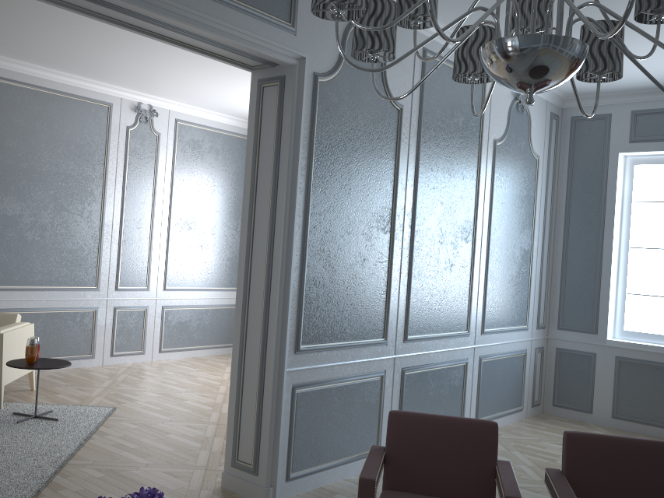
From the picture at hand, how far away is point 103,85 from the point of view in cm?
659

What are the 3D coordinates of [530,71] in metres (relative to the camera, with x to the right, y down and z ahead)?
(0.42, -0.38, 1.48)

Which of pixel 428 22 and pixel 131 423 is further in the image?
pixel 131 423

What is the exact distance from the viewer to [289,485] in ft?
11.6

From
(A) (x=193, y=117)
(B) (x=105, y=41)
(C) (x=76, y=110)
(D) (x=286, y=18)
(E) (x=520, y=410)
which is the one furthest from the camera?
(A) (x=193, y=117)

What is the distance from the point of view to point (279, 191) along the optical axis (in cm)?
346

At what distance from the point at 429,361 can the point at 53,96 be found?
13.8ft

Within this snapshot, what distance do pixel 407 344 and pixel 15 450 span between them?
94.2 inches

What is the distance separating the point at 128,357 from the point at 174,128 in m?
2.45

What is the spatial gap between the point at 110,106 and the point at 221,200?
170 cm

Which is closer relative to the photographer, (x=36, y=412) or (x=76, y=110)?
(x=36, y=412)

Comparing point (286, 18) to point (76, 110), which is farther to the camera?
point (76, 110)

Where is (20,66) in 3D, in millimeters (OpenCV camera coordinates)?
(-2727, -1599, 5978)

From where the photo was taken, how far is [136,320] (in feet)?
23.2

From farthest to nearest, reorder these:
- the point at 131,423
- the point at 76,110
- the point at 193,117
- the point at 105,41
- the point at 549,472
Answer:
1. the point at 193,117
2. the point at 76,110
3. the point at 105,41
4. the point at 131,423
5. the point at 549,472

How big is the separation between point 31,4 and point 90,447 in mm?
2845

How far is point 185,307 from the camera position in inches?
297

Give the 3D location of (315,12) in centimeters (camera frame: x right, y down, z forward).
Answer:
(-4, -53, 153)

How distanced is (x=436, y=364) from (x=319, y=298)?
132 cm

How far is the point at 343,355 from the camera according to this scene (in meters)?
3.83

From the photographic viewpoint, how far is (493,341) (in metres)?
5.25

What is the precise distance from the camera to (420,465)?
2.81m

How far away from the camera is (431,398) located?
459cm
